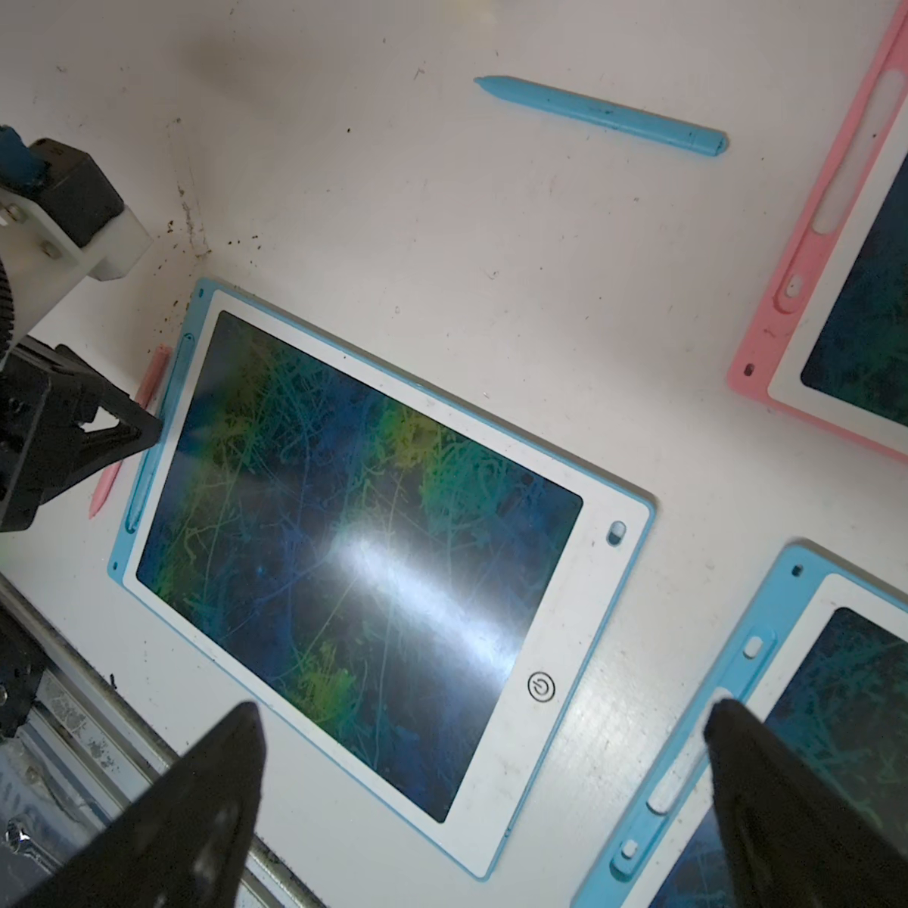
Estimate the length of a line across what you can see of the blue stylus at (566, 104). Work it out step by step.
Actual size ≈ 12.1 cm
Edges: (475, 80), (726, 146)
Apparent size = √((726 − 475)² + (146 − 80)²) = 260 px
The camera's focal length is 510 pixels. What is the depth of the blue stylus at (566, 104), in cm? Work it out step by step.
Distance from the camera = focal length × actual size / apparent size = 510 × 12.1 / 260 = 23.7 cm
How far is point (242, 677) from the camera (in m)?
0.295
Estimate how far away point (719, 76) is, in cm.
21.5
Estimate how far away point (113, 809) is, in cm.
33.2
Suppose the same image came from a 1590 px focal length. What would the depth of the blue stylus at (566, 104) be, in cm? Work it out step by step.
Distance from the camera = focal length × actual size / apparent size = 1590 × 12.1 / 260 = 74.0 cm
